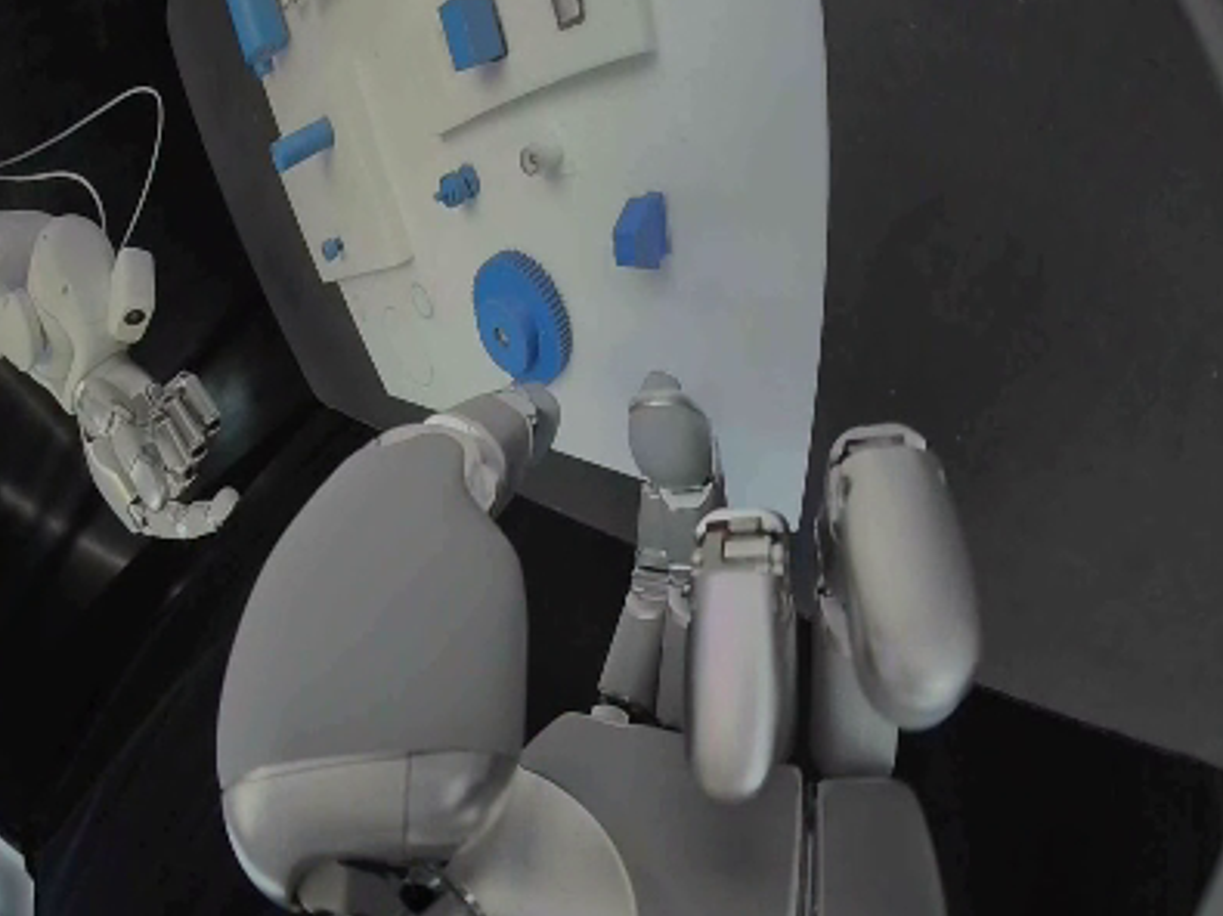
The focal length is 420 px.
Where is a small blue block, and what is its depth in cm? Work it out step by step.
Pixel: (642, 236)
Edges: (640, 196), (640, 267)
Size in the image = 267 - 196 = 71 px
Actual size ≈ 2.2 cm
Distance = focal length * actual size / size in the image = 420 * 2.2 / 71 = 13.0 cm
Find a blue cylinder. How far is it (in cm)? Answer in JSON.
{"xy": [311, 137], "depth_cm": 18.9}
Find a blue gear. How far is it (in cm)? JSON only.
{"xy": [524, 323], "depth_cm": 19.7}
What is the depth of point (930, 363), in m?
0.115
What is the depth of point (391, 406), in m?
0.424
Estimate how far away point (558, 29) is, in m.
0.114
